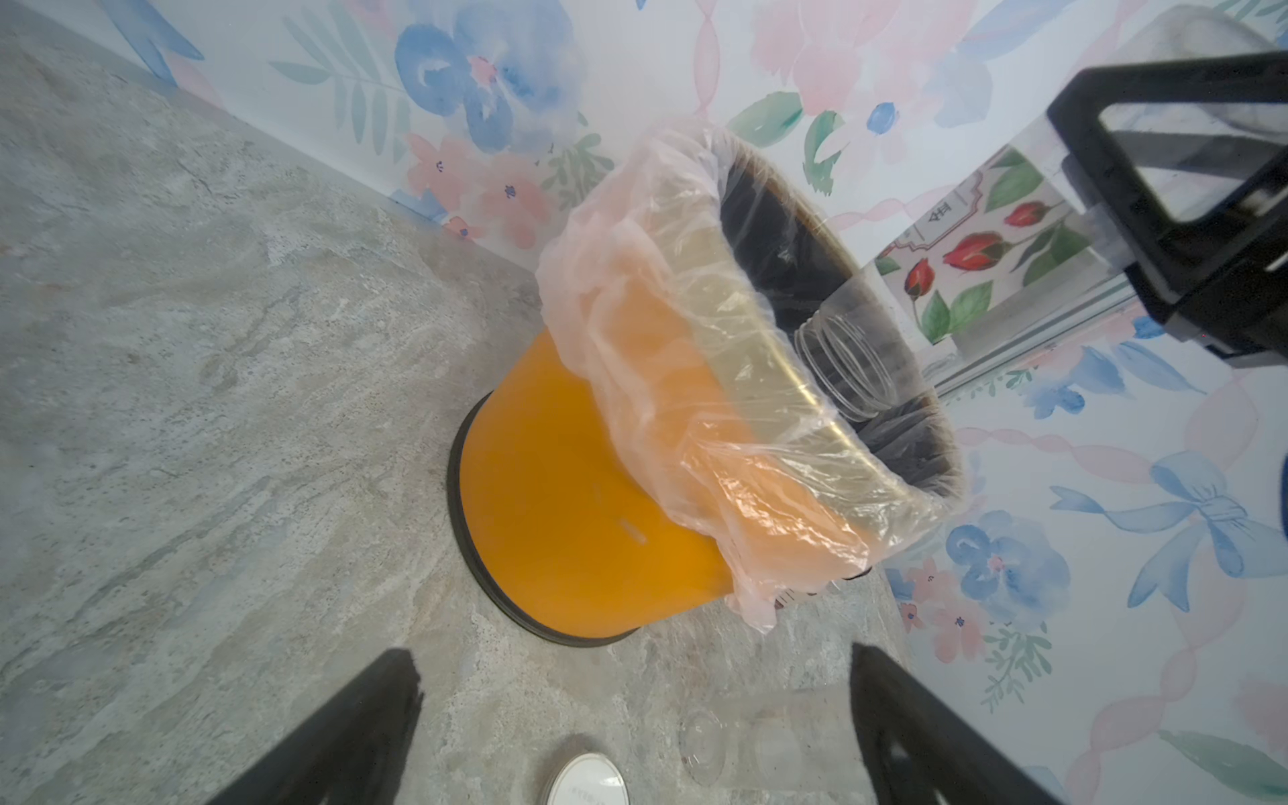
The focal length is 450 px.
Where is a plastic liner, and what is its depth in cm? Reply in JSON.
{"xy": [691, 266], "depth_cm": 16.3}
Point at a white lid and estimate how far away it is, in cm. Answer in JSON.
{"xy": [592, 769], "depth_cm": 29.9}
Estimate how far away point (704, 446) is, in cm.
16.7
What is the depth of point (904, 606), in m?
0.746
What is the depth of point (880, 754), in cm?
8.2
